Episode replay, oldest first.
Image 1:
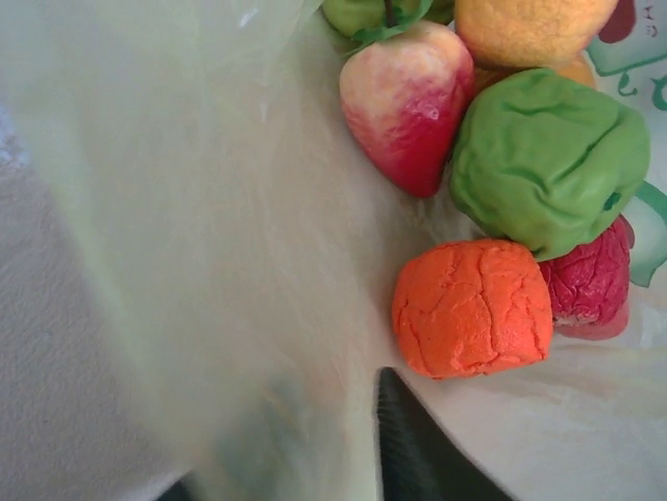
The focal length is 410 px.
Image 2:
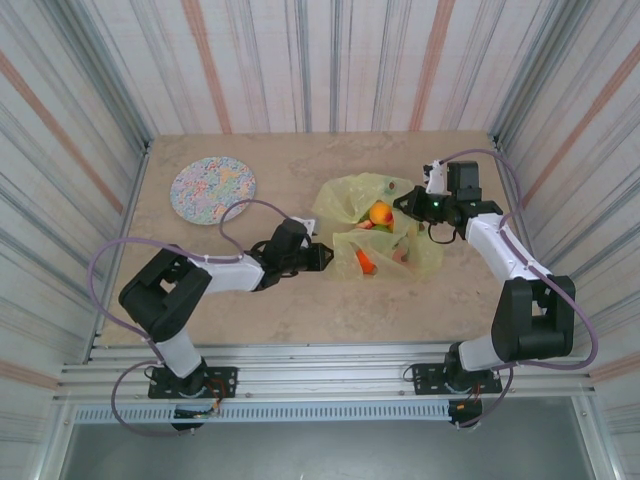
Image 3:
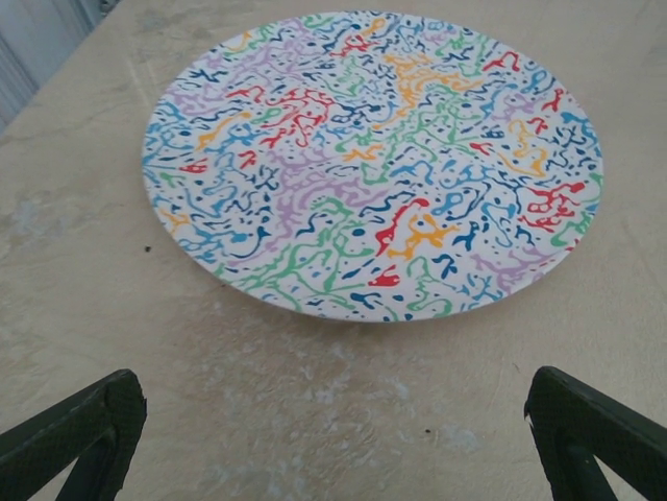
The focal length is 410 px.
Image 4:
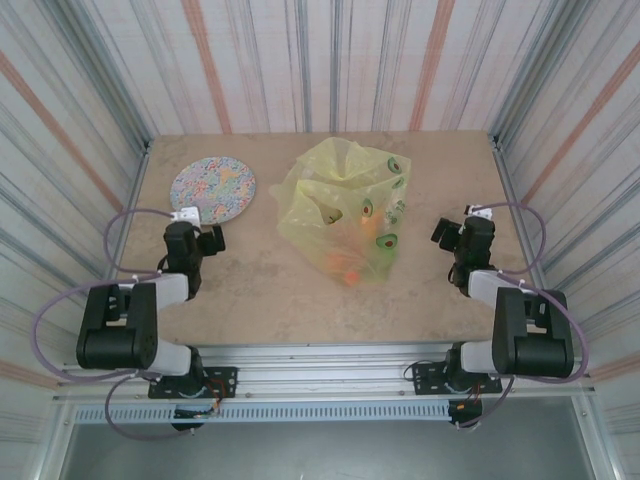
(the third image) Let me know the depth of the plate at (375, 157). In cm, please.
22.7 cm

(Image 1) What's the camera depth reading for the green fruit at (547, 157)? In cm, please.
13.9 cm

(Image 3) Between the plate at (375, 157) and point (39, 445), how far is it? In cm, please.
19.6 cm

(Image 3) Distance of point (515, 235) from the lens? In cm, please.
19.3 cm

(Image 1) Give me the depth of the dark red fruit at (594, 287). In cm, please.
18.3 cm

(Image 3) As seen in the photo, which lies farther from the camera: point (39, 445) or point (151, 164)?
point (151, 164)

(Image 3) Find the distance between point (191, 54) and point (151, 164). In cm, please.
13.1 cm

